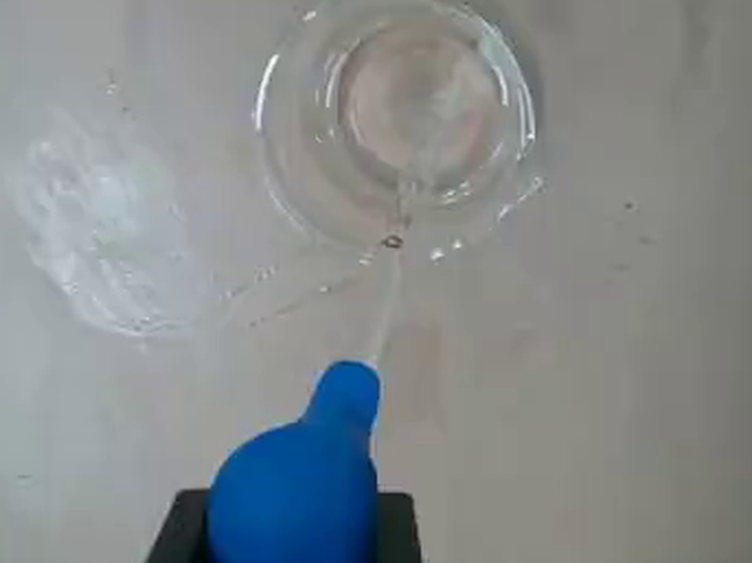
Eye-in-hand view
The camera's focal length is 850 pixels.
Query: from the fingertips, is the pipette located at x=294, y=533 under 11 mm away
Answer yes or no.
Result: no
